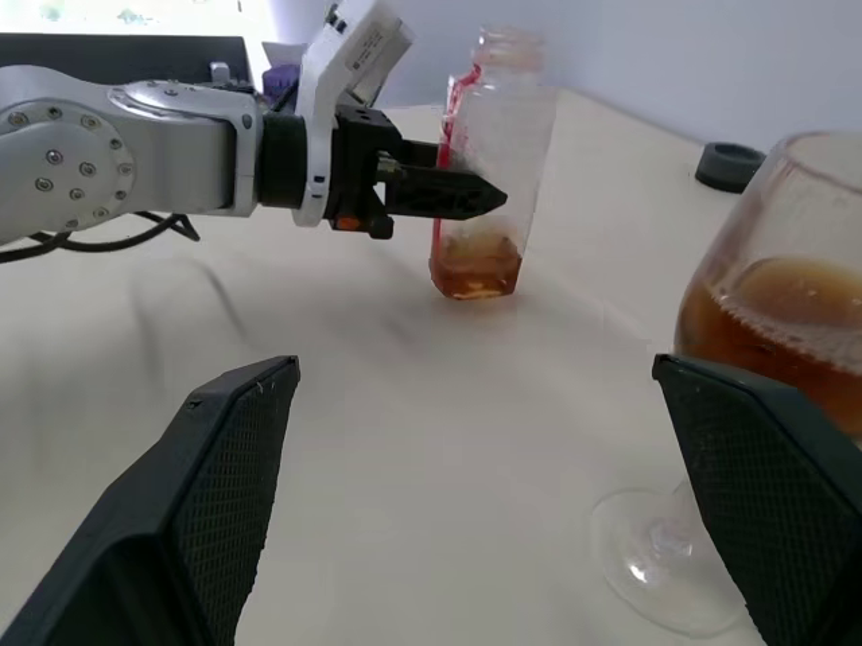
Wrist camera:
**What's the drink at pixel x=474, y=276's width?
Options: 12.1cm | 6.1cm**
6.1cm

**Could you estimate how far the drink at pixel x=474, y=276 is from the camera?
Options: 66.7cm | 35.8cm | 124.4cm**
35.8cm

